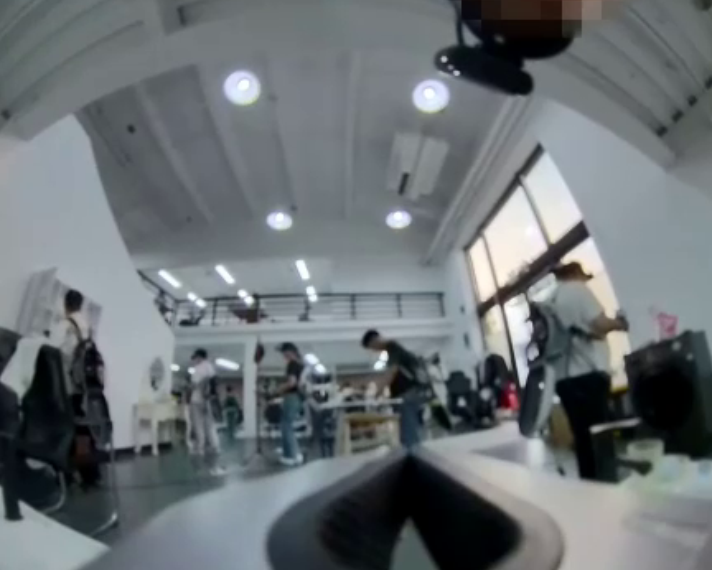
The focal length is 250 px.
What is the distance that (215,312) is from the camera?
21.536ft

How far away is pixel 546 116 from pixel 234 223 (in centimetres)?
780.7

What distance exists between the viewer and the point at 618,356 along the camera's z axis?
72.76 inches

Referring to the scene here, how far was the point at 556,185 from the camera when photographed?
9.875 feet

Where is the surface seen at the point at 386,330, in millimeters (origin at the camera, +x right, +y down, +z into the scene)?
(758, 1146, 6152)

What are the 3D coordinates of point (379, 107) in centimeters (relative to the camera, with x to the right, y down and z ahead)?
(34.1, -352.4, 448.8)

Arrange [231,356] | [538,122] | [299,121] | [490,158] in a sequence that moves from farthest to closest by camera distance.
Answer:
1. [231,356]
2. [299,121]
3. [490,158]
4. [538,122]

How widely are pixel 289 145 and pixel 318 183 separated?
1.237 metres

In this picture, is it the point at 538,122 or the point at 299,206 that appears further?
the point at 299,206

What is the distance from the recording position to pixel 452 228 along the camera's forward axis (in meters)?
5.803

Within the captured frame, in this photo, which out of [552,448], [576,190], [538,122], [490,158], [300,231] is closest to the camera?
[552,448]

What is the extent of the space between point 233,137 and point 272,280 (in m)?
3.803

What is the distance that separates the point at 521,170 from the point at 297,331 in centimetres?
599.1

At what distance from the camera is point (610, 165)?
1.807m

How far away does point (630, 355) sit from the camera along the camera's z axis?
3.614ft

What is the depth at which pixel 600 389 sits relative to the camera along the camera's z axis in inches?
33.20

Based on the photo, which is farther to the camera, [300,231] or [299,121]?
[300,231]

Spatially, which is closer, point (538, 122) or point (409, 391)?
point (409, 391)

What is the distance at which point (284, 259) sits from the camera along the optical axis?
7062 mm

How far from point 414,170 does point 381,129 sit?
1135 mm

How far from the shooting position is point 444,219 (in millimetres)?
5661

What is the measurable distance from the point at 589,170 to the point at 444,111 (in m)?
3.138

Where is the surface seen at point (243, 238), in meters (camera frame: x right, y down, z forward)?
(-3.299, -1.410, 7.203)
